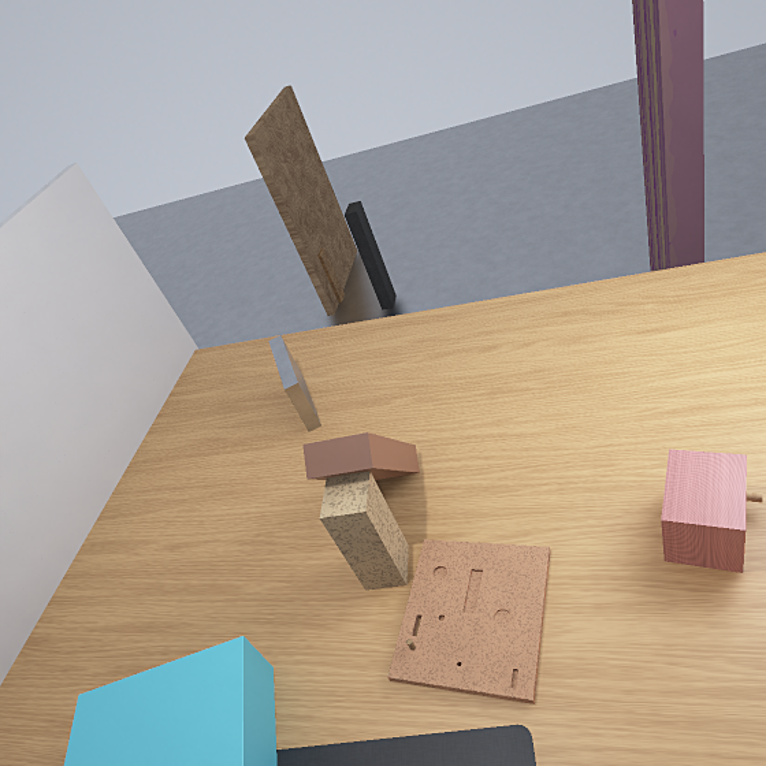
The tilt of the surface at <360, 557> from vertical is 0°.
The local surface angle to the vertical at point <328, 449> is 52°.
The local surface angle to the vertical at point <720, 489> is 90°.
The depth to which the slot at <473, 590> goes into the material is 0.005m.
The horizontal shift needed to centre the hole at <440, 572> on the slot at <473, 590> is 0.051m.
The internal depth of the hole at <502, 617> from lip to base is 0.003m.
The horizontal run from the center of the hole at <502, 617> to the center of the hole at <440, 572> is 0.100m.
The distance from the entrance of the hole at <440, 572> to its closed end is 0.005m.
